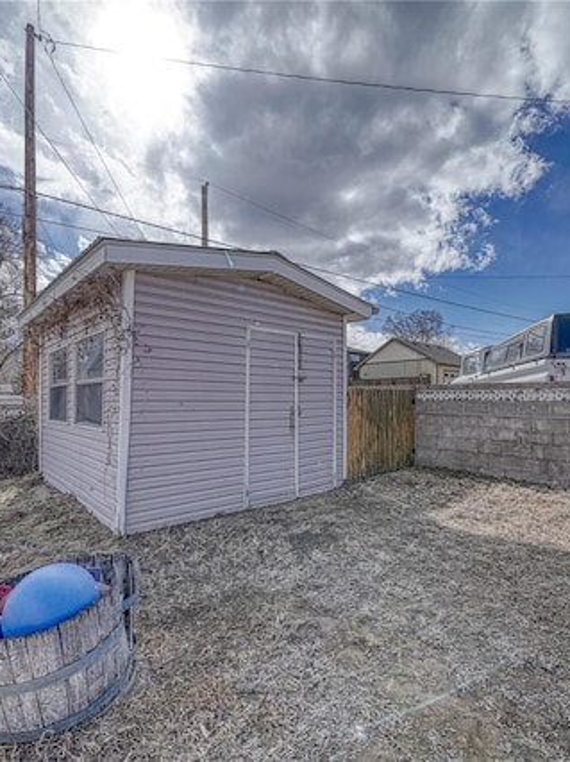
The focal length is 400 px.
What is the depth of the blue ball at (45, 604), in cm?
162.5
